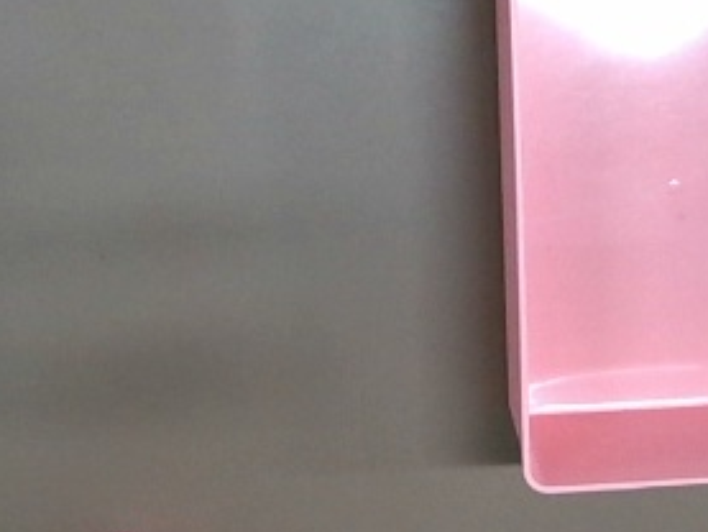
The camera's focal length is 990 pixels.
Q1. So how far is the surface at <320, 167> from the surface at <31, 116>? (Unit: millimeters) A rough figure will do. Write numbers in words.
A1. one hundred eighty-nine millimetres

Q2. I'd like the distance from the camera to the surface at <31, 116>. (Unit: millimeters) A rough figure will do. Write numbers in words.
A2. six hundred twenty-eight millimetres

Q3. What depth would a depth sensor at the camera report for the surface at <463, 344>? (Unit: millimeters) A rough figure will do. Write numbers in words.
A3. six hundred sixty-five millimetres

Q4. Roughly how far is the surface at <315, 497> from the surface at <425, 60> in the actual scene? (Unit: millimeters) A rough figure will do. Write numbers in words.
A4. three hundred four millimetres

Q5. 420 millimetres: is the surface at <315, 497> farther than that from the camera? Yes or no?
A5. yes

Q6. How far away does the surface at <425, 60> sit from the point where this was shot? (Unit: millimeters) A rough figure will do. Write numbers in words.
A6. six hundred twenty-six millimetres

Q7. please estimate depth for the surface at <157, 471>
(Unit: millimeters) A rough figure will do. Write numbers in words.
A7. six hundred eighty millimetres

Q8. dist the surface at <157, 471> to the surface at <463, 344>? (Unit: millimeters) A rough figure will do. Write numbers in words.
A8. two hundred twenty-seven millimetres

